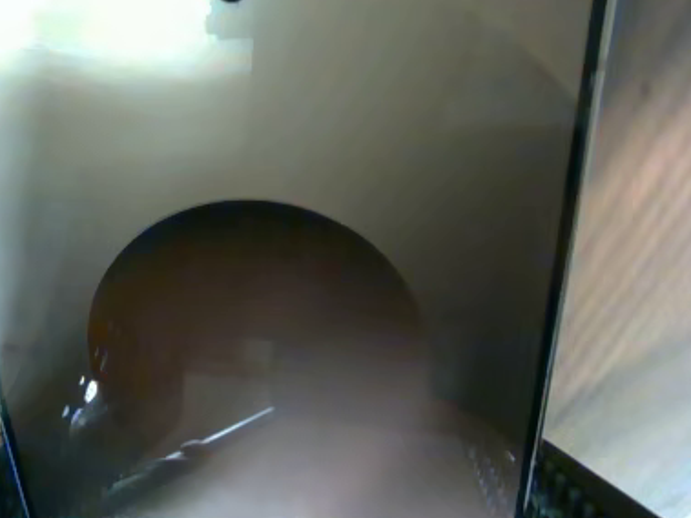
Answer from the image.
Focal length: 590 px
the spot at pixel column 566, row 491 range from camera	79 mm
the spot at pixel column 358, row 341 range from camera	80 mm
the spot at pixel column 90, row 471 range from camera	84 mm
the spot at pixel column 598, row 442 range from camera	392 mm
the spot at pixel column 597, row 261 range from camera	225 mm
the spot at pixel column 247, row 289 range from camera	77 mm
